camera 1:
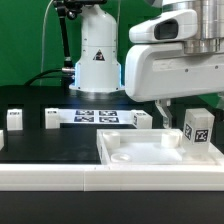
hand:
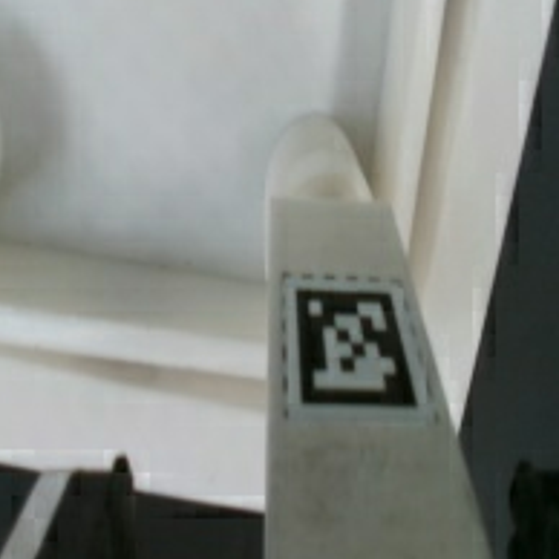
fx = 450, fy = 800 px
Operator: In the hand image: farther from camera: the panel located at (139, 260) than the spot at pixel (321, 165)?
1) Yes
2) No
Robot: 1
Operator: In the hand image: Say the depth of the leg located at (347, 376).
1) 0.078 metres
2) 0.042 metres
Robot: 1
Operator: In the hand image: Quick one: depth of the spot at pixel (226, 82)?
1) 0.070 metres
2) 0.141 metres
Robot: 2
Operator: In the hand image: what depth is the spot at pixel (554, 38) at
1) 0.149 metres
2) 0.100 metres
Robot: 1
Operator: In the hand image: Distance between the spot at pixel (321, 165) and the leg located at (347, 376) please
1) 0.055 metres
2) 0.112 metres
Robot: 1
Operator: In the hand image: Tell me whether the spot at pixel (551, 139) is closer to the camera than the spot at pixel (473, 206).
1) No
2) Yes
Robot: 1
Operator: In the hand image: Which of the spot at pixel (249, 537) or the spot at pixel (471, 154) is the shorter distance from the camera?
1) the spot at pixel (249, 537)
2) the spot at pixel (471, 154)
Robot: 2
